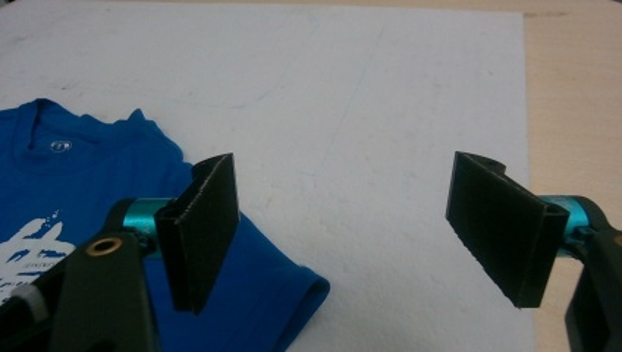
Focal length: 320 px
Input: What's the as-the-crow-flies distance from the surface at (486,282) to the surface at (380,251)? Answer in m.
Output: 0.051 m
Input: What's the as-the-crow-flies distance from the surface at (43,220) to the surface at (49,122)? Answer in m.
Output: 0.122 m
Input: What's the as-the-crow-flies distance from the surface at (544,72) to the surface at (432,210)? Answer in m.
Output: 0.183 m
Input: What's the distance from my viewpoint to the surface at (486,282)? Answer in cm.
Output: 15.0 cm
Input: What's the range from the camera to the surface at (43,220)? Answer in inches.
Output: 8.3 in
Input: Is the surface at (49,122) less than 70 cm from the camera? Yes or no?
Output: Yes
